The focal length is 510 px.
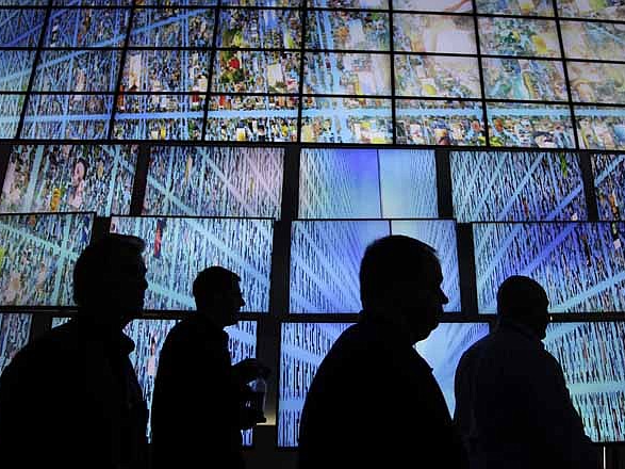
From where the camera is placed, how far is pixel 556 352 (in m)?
3.74

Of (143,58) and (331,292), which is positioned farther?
(143,58)

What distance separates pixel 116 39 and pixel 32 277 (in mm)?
2344

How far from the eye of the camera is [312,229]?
13.3 feet

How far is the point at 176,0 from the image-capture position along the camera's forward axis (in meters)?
4.95

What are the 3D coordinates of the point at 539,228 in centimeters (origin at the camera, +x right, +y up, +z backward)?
(179, 5, -409)

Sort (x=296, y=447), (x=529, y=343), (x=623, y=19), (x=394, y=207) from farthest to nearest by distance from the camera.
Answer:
(x=623, y=19) → (x=394, y=207) → (x=296, y=447) → (x=529, y=343)

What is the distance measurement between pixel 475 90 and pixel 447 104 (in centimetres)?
33

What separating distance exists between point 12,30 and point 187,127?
2.07 m

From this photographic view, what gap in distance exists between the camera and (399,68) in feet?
15.5

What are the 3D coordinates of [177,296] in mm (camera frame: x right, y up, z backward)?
(-1017, -469, -3856)

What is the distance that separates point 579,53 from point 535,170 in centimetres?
144

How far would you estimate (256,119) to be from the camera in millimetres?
4495

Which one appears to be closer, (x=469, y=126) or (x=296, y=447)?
(x=296, y=447)

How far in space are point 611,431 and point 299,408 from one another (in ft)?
7.11

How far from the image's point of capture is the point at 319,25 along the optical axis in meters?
4.85

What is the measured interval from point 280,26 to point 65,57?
6.60ft

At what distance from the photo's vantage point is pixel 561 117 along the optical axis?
463cm

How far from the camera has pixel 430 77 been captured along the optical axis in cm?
470

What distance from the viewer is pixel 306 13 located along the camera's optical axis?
489 cm

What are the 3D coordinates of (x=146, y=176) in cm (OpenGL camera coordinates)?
(-140, 49, -431)

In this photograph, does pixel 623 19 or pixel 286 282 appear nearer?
pixel 286 282

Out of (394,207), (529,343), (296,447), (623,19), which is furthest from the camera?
(623,19)
